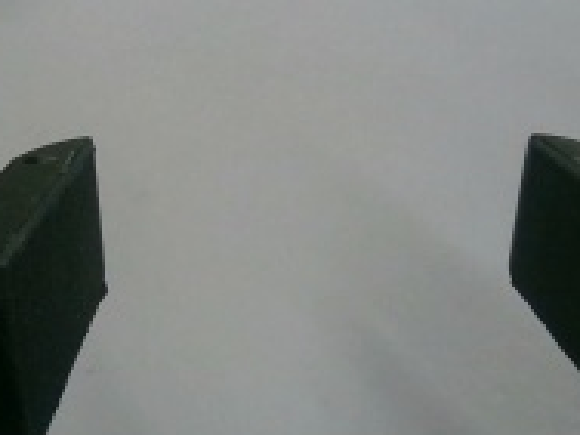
* **farther of the spot at pixel (35, 254) and the spot at pixel (359, 97):** the spot at pixel (359, 97)
* **range to the spot at pixel (334, 276):** 0.186 m
* **the spot at pixel (313, 297) distance to camera:** 0.184 m
